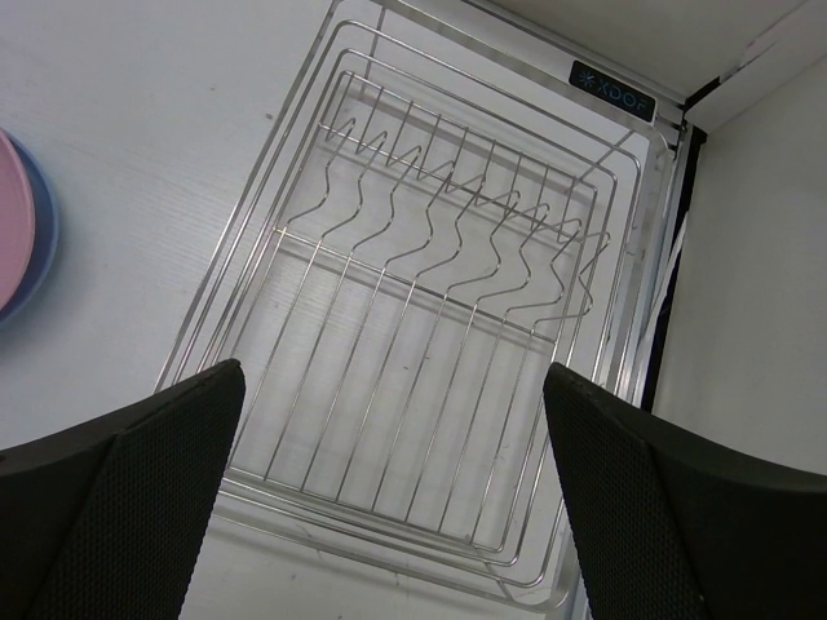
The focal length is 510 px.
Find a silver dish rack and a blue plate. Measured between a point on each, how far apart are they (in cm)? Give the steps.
Silver dish rack: pixel (443, 222), depth ≈ 48.9 cm
Blue plate: pixel (47, 225), depth ≈ 38.4 cm
Offset in the image plane ≈ 31.1 cm
Depth offset = 48.9 - 38.4 = 10.5 cm
Straight-line distance = √(offset in the image plane² + depth offset²) = √(31.1² + 10.5²) = 32.8 cm
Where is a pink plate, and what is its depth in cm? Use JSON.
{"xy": [16, 190], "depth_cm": 39.0}
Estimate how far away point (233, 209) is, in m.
0.45
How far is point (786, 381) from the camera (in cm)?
42.2
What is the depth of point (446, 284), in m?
0.48
